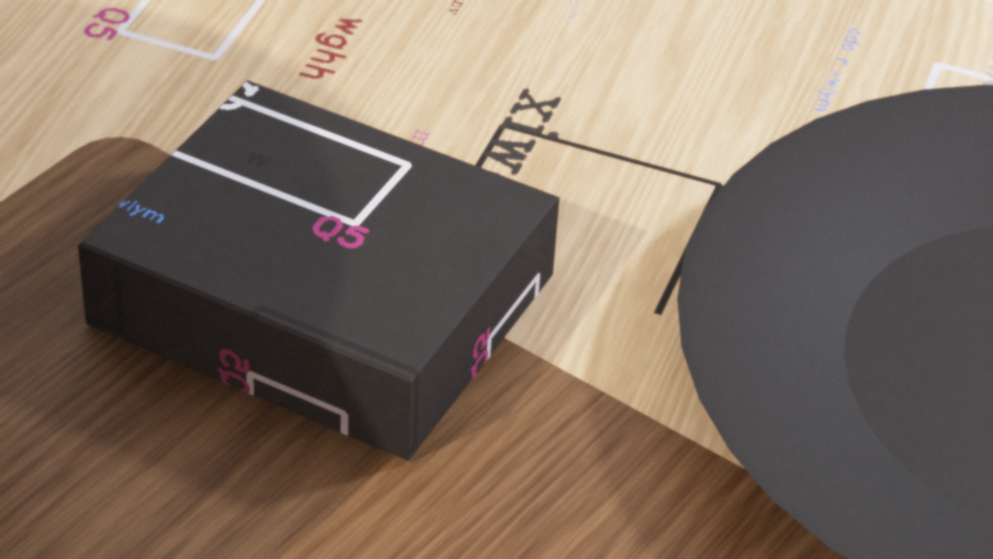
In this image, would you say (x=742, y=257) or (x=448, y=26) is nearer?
(x=742, y=257)

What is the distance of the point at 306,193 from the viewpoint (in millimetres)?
549

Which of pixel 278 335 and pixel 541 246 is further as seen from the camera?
pixel 541 246

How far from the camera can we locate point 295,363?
0.521 m

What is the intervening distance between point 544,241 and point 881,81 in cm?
13.4

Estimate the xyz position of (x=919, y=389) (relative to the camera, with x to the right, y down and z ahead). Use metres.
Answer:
(0.099, 0.026, 0.543)

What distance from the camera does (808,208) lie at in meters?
0.576

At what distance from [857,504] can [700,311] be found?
6.4cm

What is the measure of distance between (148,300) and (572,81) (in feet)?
0.501

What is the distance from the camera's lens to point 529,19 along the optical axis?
65.2 centimetres

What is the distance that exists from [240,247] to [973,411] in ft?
0.572

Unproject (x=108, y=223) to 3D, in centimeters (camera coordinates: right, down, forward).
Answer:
(-9.0, -1.3, 53.8)

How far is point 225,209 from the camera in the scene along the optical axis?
544mm

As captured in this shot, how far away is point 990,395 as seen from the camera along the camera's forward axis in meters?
0.542

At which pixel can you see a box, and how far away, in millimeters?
[321,265], 531 millimeters

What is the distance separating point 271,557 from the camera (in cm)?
50.1

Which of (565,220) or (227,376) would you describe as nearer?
(227,376)

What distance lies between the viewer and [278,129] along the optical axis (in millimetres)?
567
